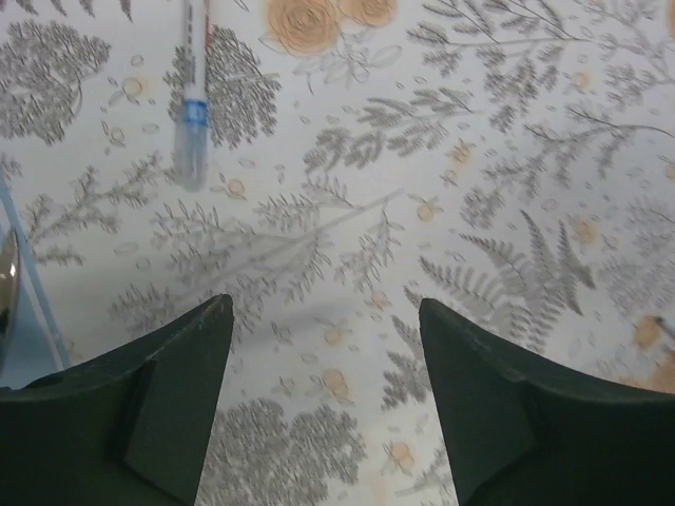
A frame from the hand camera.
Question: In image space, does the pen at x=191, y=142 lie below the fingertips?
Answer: No.

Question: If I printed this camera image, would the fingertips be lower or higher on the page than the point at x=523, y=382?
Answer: In the camera image, the fingertips appear higher than the point at x=523, y=382.

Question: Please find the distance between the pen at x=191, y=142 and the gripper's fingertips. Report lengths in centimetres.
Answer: The gap between the jaw tips and the pen at x=191, y=142 is about 12.4 centimetres.

